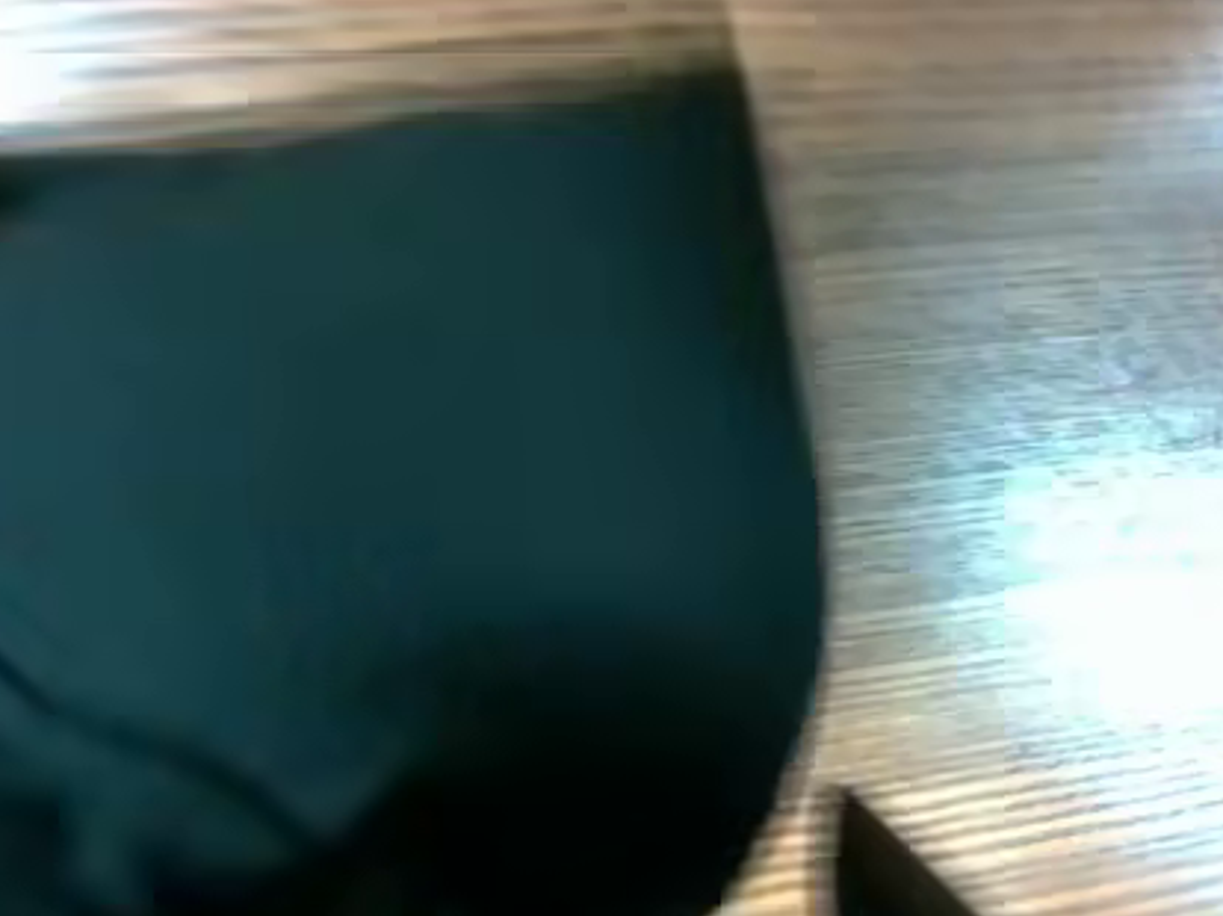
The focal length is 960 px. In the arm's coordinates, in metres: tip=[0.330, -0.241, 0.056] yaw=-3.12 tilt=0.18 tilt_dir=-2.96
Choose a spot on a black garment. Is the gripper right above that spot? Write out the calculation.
Black garment: pixel (276, 521)
Spot straight below the gripper: (552, 547)
Error right in the image ≈ -0.041 m
Error up in the image ≈ 0.007 m
Image right, in the arm's axes = (cos(yaw), sin(yaw)) = (cos(-3.12), sin(-3.12)) = (-1.000, -0.022)
Image up, in the arm's axes = (-sin(yaw), cos(yaw)) = (0.022, -1.000)
Move = error right · image right + error up · image up = -0.041 · (-1.000, -0.022) + 0.007 · (0.022, -1.000) = (0.041, -0.006) m
Goal = tip + move = (0.330, -0.241) + (0.041, -0.006) = (0.371, -0.247) m
Length of the move = √(0.041² + (-0.006)²) = 0.041 m
Lined up (within 0.02 m)? 0.041 ≥ 0.02, so no
